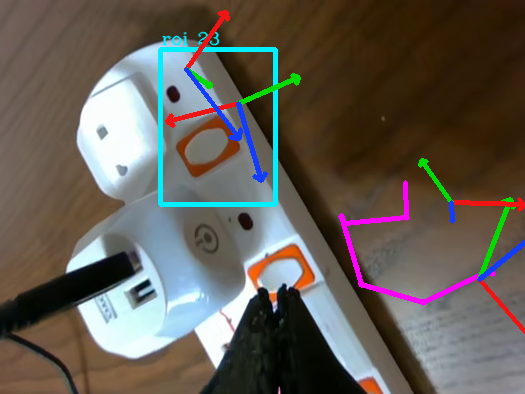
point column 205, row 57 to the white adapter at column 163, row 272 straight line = 8 centimetres.
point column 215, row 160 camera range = 13 centimetres.
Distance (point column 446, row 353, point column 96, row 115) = 17 centimetres.
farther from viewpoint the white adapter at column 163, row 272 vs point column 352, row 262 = Point column 352, row 262.
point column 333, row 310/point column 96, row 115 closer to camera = Point column 333, row 310.
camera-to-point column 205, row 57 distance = 14 centimetres.
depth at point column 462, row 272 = 12 centimetres.
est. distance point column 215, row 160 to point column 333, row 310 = 7 centimetres.
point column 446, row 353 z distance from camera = 13 centimetres.
